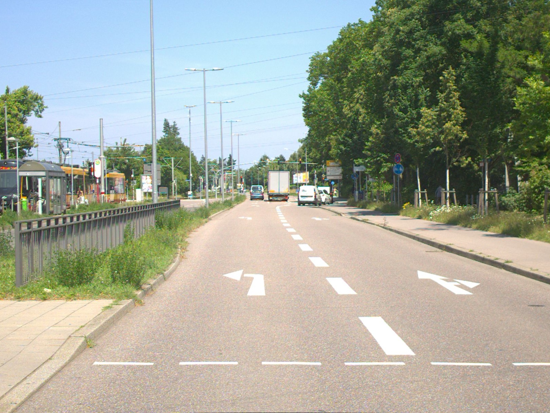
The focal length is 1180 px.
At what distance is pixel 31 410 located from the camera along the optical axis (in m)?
7.94

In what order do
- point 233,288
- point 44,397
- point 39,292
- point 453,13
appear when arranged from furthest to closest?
point 453,13 → point 233,288 → point 39,292 → point 44,397

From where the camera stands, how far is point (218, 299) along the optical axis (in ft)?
51.9

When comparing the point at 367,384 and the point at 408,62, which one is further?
the point at 408,62

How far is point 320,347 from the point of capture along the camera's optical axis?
1103cm

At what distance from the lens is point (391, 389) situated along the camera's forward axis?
8813mm

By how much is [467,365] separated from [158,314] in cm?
493

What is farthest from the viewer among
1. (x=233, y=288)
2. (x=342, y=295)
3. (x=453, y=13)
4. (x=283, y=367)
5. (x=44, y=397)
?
(x=453, y=13)

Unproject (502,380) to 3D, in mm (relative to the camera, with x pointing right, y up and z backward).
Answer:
(1802, -1368, -9321)

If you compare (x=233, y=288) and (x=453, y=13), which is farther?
(x=453, y=13)

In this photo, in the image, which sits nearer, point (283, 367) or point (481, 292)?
point (283, 367)

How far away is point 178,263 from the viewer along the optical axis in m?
21.0

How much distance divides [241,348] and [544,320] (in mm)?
4149

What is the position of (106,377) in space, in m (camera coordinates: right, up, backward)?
(-1.33, -1.34, -9.32)

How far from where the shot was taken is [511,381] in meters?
9.28

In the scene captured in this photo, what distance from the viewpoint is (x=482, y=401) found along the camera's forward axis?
27.6 ft

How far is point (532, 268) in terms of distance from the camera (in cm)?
2072

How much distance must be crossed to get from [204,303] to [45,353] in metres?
5.11

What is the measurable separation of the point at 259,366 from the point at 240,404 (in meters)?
1.65

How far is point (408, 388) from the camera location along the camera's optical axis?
886cm

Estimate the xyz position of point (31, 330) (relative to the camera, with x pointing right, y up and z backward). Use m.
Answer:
(-2.39, -1.21, -11.56)

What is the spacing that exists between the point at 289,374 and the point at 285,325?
3380 millimetres

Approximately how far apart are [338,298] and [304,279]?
10.6ft
